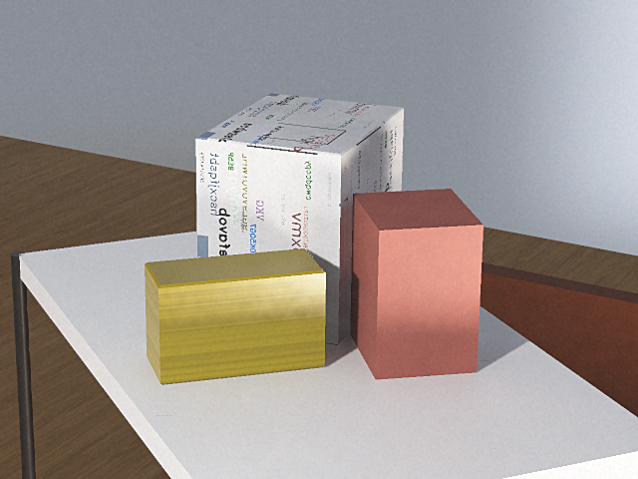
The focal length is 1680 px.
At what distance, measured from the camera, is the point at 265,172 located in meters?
0.814

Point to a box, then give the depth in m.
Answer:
(296, 184), 0.810 m

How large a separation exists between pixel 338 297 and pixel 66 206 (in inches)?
208.33

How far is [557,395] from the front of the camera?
2.547 feet

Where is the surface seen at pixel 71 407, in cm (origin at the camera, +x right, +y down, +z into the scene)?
(-65.4, 44.3, 442.9)

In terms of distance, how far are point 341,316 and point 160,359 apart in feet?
0.328

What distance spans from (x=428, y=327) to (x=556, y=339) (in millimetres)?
502

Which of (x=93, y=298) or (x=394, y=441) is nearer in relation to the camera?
(x=394, y=441)

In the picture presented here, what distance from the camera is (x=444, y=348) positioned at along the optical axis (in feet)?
2.600

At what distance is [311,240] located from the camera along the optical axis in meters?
0.816

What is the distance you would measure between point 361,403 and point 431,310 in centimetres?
5.6

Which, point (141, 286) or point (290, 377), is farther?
point (141, 286)

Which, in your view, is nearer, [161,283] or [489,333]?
[161,283]

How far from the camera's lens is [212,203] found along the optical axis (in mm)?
829

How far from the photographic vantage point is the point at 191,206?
238.04 inches

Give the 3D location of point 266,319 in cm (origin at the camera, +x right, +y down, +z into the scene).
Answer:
(-2.4, 3.8, 78.6)

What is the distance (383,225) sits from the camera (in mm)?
774

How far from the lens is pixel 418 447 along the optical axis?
72.4cm
